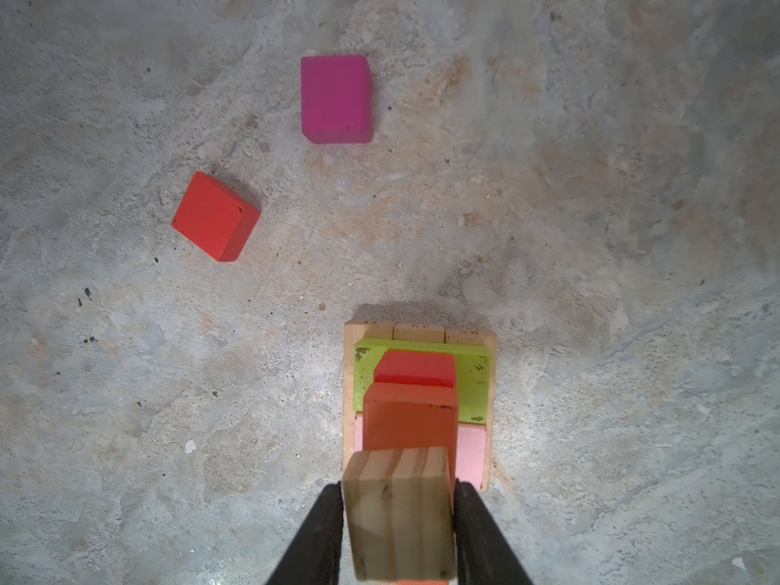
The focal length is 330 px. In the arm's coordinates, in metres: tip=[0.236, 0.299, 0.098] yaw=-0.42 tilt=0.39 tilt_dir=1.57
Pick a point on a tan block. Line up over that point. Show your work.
Tan block: at (398, 510)
Where the gripper would land: (393, 503)
Error right in the picture ≈ 0.002 m
Error up in the picture ≈ 0.003 m
Picture right, in the arm's axes = (cos(yaw), sin(yaw)) = (cos(-0.42), sin(-0.42)) = (0.913, -0.408)
Picture up, in the arm's axes = (-sin(yaw), cos(yaw)) = (0.408, 0.913)
Move = error right × picture right + error up × picture up = 0.002 × (0.913, -0.408) + 0.003 × (0.408, 0.913) = (0.003, 0.002) m
New position = tip + move = (0.236, 0.299) + (0.003, 0.002) = (0.239, 0.301) m
Length of the move = √(0.003² + 0.002²) = 0.004 m
Lined up before moving (within 0.02 m)? 0.004 < 0.02, so yes
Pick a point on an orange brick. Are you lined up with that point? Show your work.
Orange brick: at (410, 415)
Where the gripper would land: (393, 503)
Error right in the picture ≈ 0.004 m
Error up in the picture ≈ 0.021 m
Picture right, in the arm's axes = (cos(yaw), sin(yaw)) = (cos(-0.42), sin(-0.42)) = (0.913, -0.408)
Picture up, in the arm's axes = (-sin(yaw), cos(yaw)) = (0.408, 0.913)
Move = error right × picture right + error up × picture up = 0.004 × (0.913, -0.408) + 0.021 × (0.408, 0.913) = (0.012, 0.018) m
New position = tip + move = (0.236, 0.299) + (0.012, 0.018) = (0.248, 0.317) m
Length of the move = √(0.012² + 0.018²) = 0.022 m
Lined up (within 0.02 m)? 0.022 ≥ 0.02, so no
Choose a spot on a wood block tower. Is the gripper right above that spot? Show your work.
Wood block tower: at (474, 386)
Where the gripper would land: (393, 503)
Error right in the picture ≈ 0.027 m
Error up in the picture ≈ 0.016 m
Picture right, in the arm's axes = (cos(yaw), sin(yaw)) = (cos(-0.42), sin(-0.42)) = (0.913, -0.408)
Picture up, in the arm's axes = (-sin(yaw), cos(yaw)) = (0.408, 0.913)
Move = error right × picture right + error up × picture up = 0.027 × (0.913, -0.408) + 0.016 × (0.408, 0.913) = (0.031, 0.004) m
New position = tip + move = (0.236, 0.299) + (0.031, 0.004) = (0.267, 0.303) m
Length of the move = √(0.031² + 0.004²) = 0.031 m
Lined up (within 0.02 m)? 0.031 ≥ 0.02, so no
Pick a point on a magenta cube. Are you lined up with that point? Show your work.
Magenta cube: at (335, 98)
Where the gripper would land: (393, 503)
Error right in the picture ≈ -0.037 m
Error up in the picture ≈ 0.135 m
Picture right, in the arm's axes = (cos(yaw), sin(yaw)) = (cos(-0.42), sin(-0.42)) = (0.913, -0.408)
Picture up, in the arm's axes = (-sin(yaw), cos(yaw)) = (0.408, 0.913)
Move = error right × picture right + error up × picture up = -0.037 × (0.913, -0.408) + 0.135 × (0.408, 0.913) = (0.021, 0.138) m
New position = tip + move = (0.236, 0.299) + (0.021, 0.138) = (0.257, 0.437) m
Length of the move = √(0.021² + 0.138²) = 0.140 m
Lined up (within 0.02 m)? 0.140 ≥ 0.02, so no
